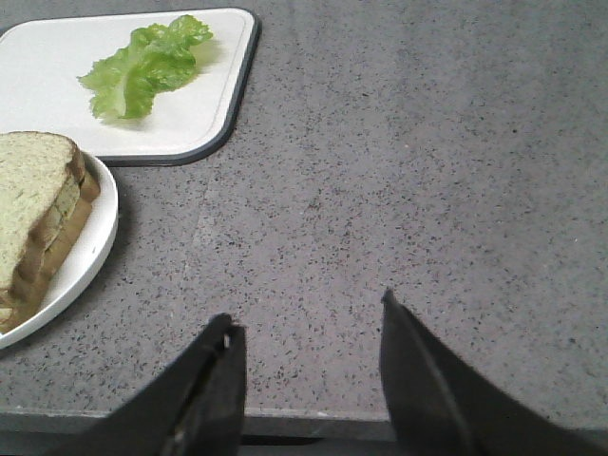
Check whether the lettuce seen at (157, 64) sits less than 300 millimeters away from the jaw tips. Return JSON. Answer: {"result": false}
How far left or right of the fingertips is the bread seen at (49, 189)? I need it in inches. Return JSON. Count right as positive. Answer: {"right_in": -6.9}
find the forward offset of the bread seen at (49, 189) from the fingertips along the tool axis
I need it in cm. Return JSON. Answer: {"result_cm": 20.9}
